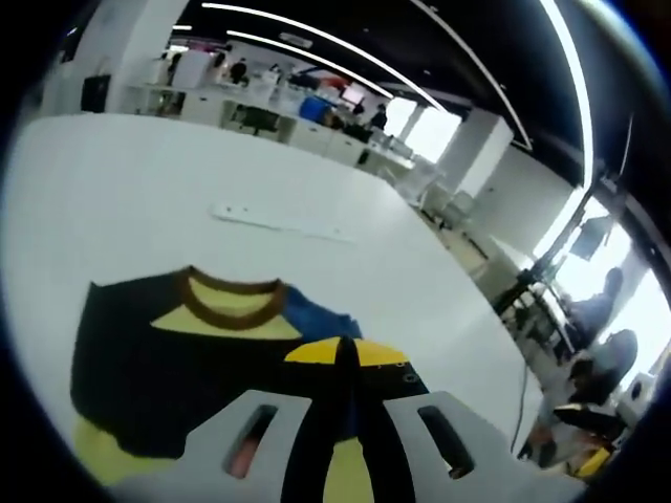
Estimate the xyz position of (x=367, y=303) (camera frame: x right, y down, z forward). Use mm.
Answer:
(37, 94, 349)

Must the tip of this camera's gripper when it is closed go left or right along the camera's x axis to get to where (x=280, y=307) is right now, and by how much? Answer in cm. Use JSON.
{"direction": "left", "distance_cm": 7.6}

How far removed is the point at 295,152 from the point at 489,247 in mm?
4664

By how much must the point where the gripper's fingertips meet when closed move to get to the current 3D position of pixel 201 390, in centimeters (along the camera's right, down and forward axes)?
(-12.8, 8.2, 1.4)

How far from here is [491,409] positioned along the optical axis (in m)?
0.249

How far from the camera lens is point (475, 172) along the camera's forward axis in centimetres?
351.8

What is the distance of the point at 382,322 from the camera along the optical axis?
33.0cm

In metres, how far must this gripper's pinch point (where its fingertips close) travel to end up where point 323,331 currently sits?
0.152

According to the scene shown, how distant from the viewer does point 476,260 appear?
375.0 cm

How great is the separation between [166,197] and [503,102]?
4245mm

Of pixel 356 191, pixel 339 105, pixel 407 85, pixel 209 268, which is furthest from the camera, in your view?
pixel 407 85

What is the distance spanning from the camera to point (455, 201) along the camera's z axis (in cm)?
337.6

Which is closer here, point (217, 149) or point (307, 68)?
point (217, 149)

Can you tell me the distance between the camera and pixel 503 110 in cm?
272.2

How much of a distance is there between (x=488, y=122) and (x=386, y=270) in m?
4.404

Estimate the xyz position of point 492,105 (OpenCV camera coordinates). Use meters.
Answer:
(2.823, -2.671, 2.901)

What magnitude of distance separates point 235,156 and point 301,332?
54.5 cm

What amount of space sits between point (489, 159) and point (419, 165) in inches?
95.31

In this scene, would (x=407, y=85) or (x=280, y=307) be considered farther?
(x=407, y=85)

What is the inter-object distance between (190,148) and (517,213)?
199.57 inches

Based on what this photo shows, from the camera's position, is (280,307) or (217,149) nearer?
(280,307)

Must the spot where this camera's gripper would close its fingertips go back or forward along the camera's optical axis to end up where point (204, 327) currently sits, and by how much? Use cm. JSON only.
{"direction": "forward", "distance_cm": 6.7}

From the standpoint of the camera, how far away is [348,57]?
4.565 m

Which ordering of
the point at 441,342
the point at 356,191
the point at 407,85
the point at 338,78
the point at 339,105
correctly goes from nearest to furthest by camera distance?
1. the point at 441,342
2. the point at 356,191
3. the point at 339,105
4. the point at 407,85
5. the point at 338,78

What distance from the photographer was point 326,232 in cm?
46.1

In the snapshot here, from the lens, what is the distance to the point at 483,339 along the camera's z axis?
0.415 metres

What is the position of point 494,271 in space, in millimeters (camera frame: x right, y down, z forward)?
(1488, 266, 1834)
